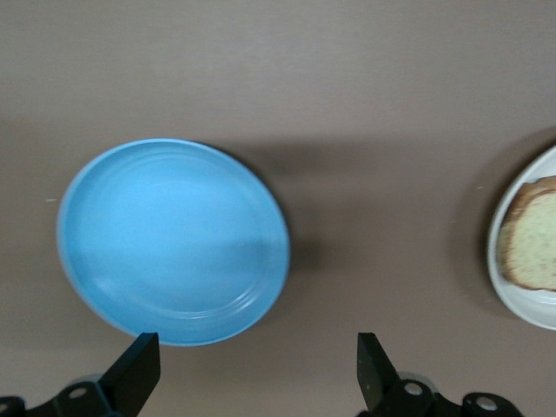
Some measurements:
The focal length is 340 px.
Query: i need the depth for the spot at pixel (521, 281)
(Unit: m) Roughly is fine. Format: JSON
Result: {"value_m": 0.32}
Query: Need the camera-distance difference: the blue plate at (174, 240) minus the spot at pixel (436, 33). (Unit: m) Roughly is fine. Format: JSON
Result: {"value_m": 0.05}
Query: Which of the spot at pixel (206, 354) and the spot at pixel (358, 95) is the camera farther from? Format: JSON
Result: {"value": "spot at pixel (206, 354)"}
